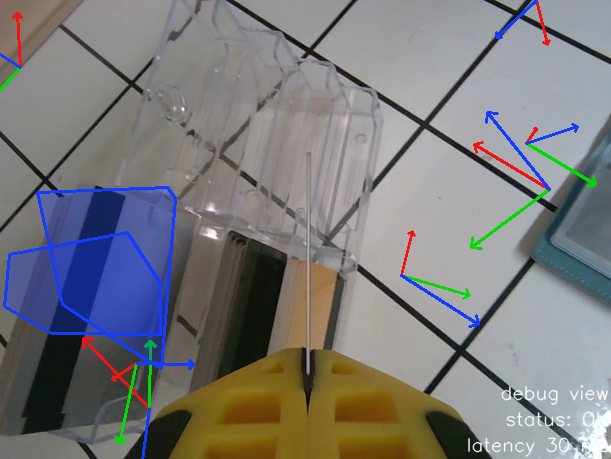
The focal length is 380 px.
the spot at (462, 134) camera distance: 23.9 cm
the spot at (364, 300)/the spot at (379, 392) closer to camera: the spot at (379, 392)
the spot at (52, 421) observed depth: 13.5 cm
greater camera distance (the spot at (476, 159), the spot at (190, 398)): the spot at (476, 159)
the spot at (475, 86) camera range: 24.5 cm
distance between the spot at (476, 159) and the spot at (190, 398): 22.3 cm
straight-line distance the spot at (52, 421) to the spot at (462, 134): 25.4 cm
